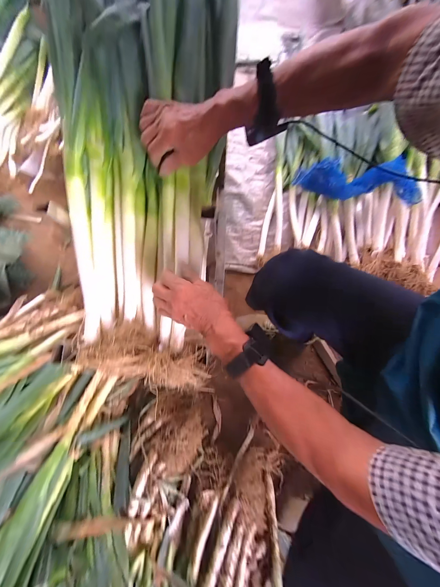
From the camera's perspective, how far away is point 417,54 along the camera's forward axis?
0.230 m

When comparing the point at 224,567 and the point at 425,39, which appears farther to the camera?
the point at 224,567

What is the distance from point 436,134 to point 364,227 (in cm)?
54.4

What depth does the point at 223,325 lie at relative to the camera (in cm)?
32.7

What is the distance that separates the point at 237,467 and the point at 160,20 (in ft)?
3.359

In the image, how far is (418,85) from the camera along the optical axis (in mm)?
233

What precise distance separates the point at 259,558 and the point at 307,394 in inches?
28.35

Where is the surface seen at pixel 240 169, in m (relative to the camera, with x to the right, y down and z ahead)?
(0.081, -0.477, 0.847)

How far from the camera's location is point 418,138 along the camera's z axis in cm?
27.9

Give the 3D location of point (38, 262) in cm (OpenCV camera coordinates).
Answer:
(-62.9, -10.6, 76.0)

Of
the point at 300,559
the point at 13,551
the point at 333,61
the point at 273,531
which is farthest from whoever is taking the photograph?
the point at 273,531

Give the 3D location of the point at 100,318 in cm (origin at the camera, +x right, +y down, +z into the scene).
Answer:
(-24.4, 5.1, 44.7)

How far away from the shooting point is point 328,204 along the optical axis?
29.39 inches

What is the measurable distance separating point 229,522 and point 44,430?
52.5 centimetres

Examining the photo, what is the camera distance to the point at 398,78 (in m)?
0.252

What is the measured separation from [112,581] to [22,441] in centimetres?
33.6

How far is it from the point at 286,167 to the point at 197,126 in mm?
630

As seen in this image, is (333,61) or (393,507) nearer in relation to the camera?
(393,507)

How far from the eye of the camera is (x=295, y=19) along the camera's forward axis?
3.237ft

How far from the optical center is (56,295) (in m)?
0.701

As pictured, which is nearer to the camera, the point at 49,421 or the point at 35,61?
the point at 49,421

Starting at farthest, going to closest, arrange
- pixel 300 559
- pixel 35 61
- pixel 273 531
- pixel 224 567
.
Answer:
pixel 35 61
pixel 273 531
pixel 224 567
pixel 300 559

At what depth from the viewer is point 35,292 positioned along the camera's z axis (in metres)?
0.755
